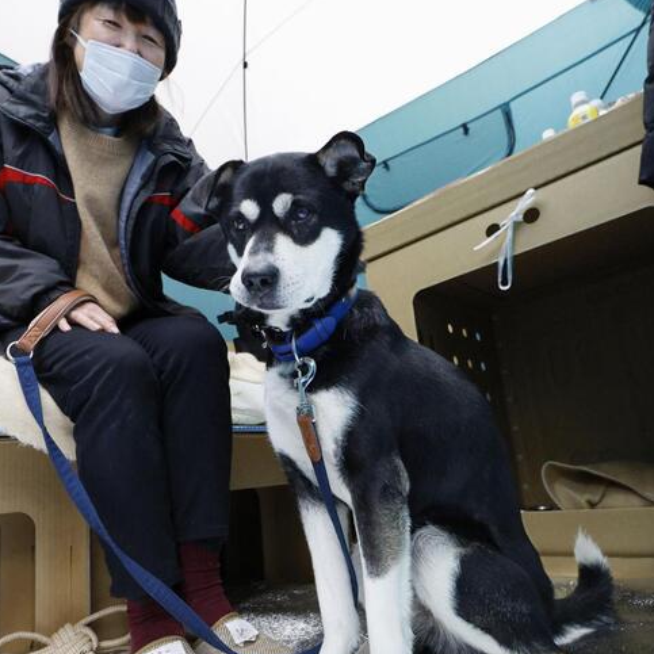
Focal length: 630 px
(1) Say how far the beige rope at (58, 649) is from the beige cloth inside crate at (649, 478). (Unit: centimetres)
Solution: Around 123 cm, point to point.
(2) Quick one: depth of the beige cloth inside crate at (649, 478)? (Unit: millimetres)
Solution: Estimated at 1359 mm.
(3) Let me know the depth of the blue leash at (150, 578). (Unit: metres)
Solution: The depth is 0.85 m.
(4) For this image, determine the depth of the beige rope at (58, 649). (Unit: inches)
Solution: Close to 40 in.
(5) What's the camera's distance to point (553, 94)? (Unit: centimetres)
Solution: The depth is 178 cm.
